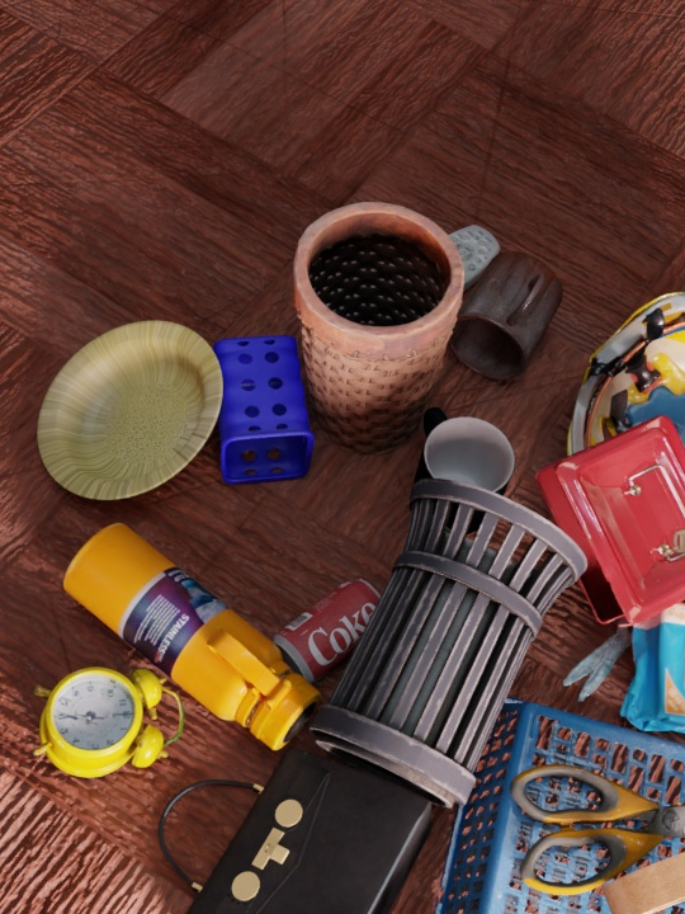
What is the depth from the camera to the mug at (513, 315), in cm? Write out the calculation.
Edge pixels: (533, 257), (474, 371)
Actual size parallel to the image plane ≈ 13.1 cm
Size in pixels = sqrt((533 - 474)^2 + (371 - 257)^2) = 128 px
Focal length ≈ 1160 px
Distance = focal length * actual size / size in pixels = 1160 * 13.1 / 128 = 118.7 cm
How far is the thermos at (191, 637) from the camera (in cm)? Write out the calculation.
Edge pixels: (79, 548), (301, 723)
Actual size parallel to the image plane ≈ 23.7 cm
Size in pixels = sqrt((301 - 79)^2 + (723 - 548)^2) = 283 px
Distance = focal length * actual size / size in pixels = 1160 * 23.7 / 283 = 97.1 cm
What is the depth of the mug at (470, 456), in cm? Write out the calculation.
Edge pixels: (423, 447), (514, 460)
Actual size parallel to the image plane ≈ 8.7 cm
Size in pixels = sqrt((514 - 423)^2 + (460 - 447)^2) = 92 px
Distance = focal length * actual size / size in pixels = 1160 * 8.7 / 92 = 109.7 cm
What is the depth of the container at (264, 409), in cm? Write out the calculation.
Edge pixels: (261, 335), (268, 481)
Actual size parallel to the image plane ≈ 13.8 cm
Size in pixels = sqrt((268 - 261)^2 + (481 - 335)^2) = 146 px
Distance = focal length * actual size / size in pixels = 1160 * 13.8 / 146 = 109.6 cm
